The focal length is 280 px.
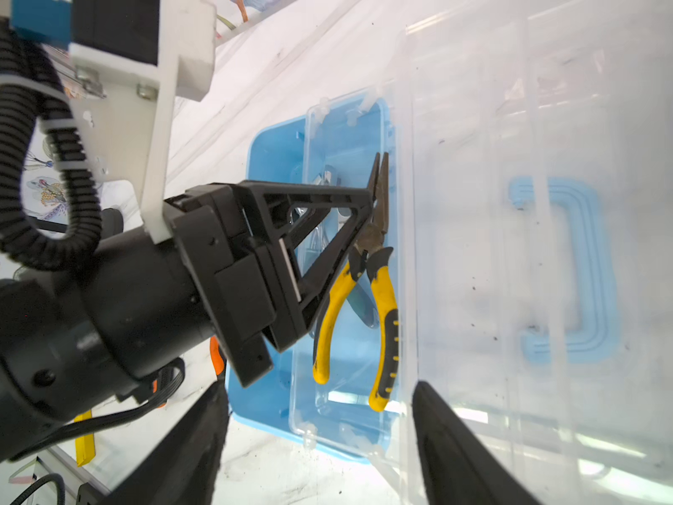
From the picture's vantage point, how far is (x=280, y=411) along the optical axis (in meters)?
0.254

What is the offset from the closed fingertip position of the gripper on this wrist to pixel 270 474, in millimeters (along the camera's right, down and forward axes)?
(-64, 175, 212)

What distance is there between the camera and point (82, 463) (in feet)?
1.510

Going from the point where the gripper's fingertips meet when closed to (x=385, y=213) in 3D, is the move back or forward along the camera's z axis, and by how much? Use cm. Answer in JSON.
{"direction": "forward", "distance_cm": 10.6}

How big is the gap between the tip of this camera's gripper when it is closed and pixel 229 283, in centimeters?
4.7

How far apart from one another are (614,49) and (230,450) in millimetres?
512

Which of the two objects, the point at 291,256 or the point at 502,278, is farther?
the point at 502,278

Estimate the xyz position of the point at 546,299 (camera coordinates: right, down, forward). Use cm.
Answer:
(15.5, 3.2, 22.5)

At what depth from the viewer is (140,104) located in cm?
10.0

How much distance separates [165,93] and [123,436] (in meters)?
0.541

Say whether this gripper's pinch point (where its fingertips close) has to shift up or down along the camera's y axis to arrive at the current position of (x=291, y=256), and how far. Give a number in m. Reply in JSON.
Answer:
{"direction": "up", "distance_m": 0.044}

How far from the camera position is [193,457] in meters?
0.072

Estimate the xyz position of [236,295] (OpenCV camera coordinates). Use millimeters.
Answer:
(-36, 14, 99)

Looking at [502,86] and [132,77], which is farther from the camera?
[502,86]

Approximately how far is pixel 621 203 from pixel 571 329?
0.090 meters

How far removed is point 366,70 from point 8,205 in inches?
13.49

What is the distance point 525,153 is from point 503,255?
3.25 inches

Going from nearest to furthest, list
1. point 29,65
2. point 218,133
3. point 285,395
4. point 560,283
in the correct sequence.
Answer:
point 29,65
point 560,283
point 285,395
point 218,133

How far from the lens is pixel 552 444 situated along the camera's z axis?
212 millimetres

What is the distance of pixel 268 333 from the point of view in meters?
0.120

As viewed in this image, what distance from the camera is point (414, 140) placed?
0.288 meters

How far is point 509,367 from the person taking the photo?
229mm

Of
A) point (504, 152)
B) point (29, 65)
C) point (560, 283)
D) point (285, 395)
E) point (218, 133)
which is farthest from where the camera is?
point (218, 133)

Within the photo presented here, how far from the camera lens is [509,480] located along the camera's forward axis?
0.204ft

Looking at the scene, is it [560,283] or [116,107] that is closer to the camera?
[116,107]

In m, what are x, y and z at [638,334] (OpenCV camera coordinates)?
(0.195, 0.049, 0.201)

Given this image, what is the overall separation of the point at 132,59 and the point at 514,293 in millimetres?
270
